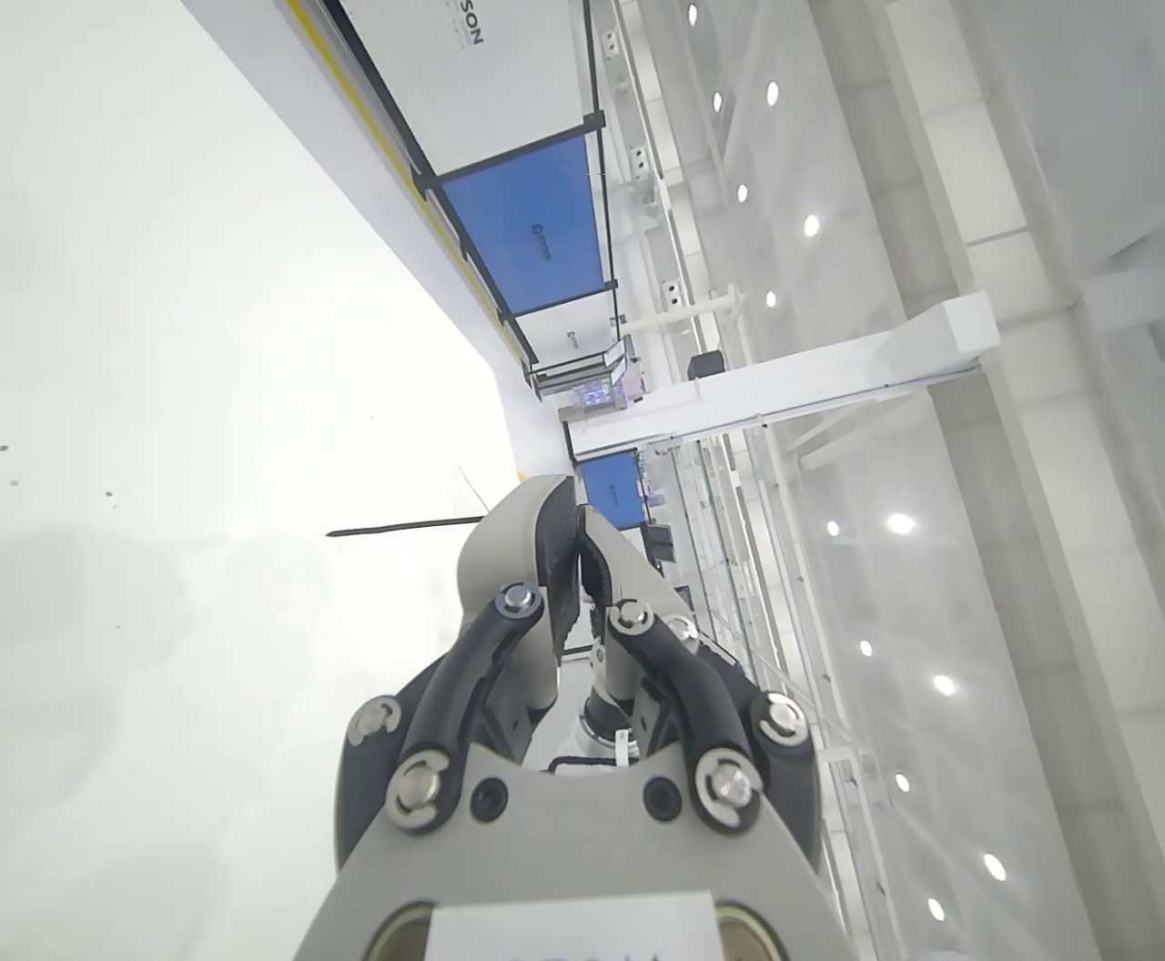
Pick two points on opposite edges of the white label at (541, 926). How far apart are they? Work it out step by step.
Physical span ≈ 3.2 cm
Edges: (430, 926), (715, 926)
Span in the image = 715 - 430 = 285 px
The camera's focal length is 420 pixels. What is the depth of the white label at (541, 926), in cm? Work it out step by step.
Depth = focal length · physical span / span in the image = 420 · 3.2 / 285 = 4.7 cm
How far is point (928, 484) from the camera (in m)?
2.742
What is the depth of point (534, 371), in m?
3.875
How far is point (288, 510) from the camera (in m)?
0.250
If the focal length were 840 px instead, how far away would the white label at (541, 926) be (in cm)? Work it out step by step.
Depth = focal length · physical span / span in the image = 840 · 3.2 / 285 = 9.4 cm
